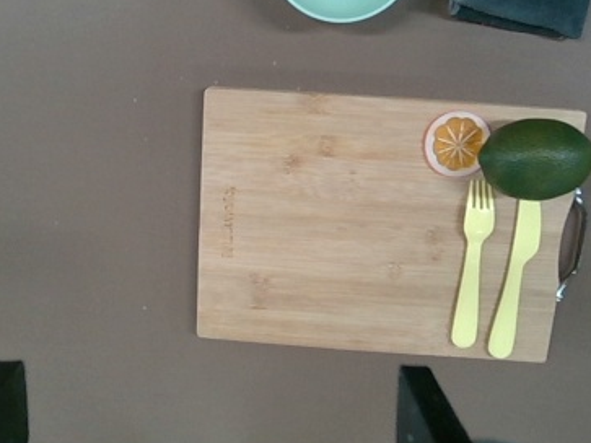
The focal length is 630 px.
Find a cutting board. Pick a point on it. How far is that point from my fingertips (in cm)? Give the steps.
Where the fingertips would meet: at (218, 380), depth: about 16.4 cm
Cutting board: at (337, 222), depth: about 56.7 cm
Ahead = object depth - fingertip depth = 56.7 - 16.4 = 40.3 cm
Right of the fingertips: about 8.1 cm
Down from the fingertips: about 0.4 cm
Straight-line distance = sqrt(ahead^2 + right^2 + down^2) = sqrt(40.3^2 + 8.1^2 + 0.4^2) = 41.1 cm
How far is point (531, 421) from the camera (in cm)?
60.9
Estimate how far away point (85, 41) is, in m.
0.563
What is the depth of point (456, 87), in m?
0.550
